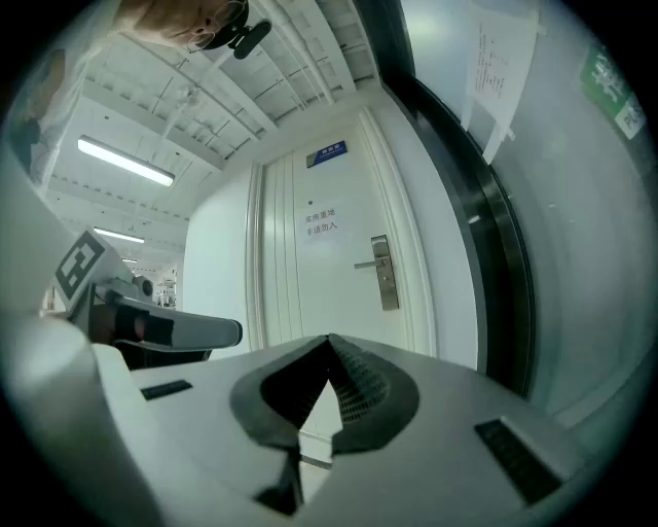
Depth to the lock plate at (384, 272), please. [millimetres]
about 665 millimetres

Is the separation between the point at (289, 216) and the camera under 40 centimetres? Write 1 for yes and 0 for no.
0

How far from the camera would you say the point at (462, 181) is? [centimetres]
about 50.9 centimetres

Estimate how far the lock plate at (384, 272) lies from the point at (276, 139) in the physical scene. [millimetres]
about 1534 millimetres

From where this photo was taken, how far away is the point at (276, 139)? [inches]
about 47.7 inches

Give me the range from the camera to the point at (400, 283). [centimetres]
about 62.2 centimetres

